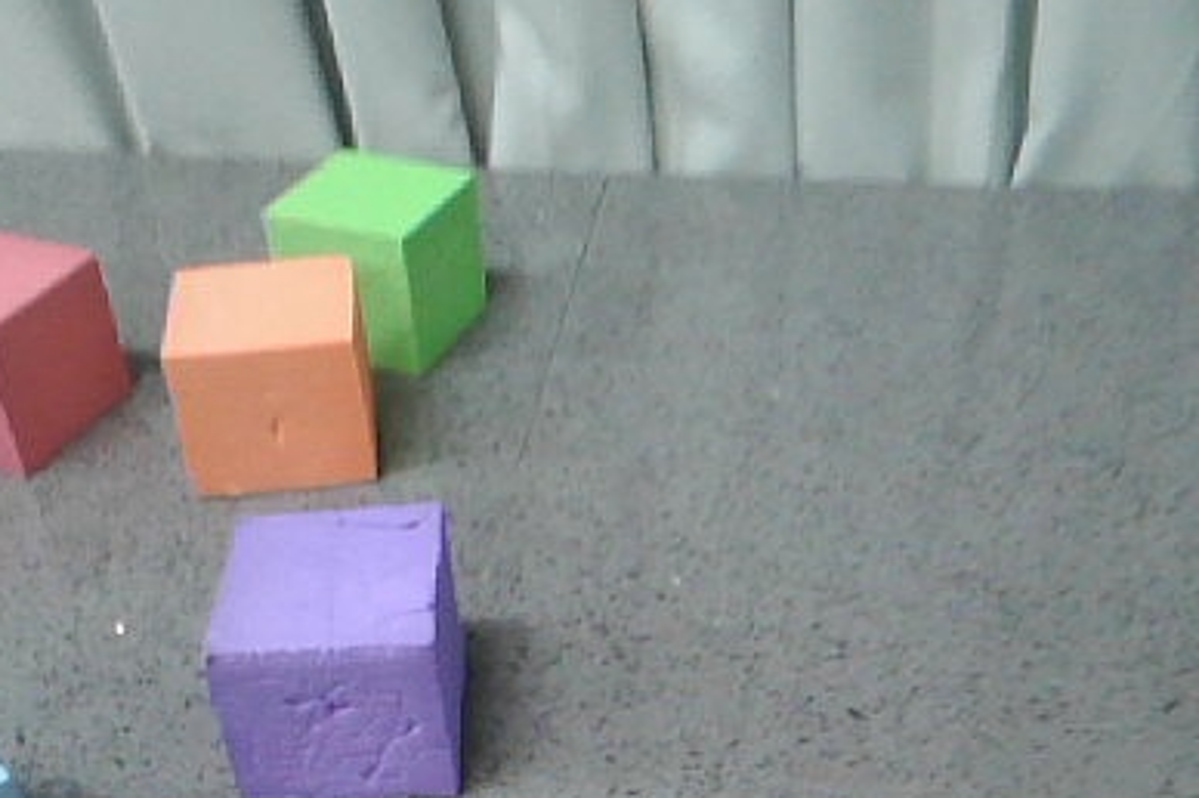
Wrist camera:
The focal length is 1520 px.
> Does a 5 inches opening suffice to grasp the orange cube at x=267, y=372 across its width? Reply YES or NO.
YES
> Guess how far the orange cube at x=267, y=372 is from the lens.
19.9 inches
